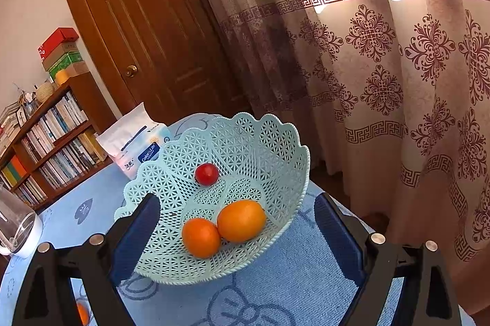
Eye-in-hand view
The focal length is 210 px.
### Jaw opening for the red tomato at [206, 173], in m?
~0.030 meters

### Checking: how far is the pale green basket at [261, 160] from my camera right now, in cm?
~24.6 centimeters

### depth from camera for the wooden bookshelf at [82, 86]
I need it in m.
~0.917 meters

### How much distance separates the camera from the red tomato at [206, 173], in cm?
~25.5 centimeters

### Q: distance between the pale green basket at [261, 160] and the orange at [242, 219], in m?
~0.093 meters

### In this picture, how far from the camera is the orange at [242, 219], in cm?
~16.7 centimeters

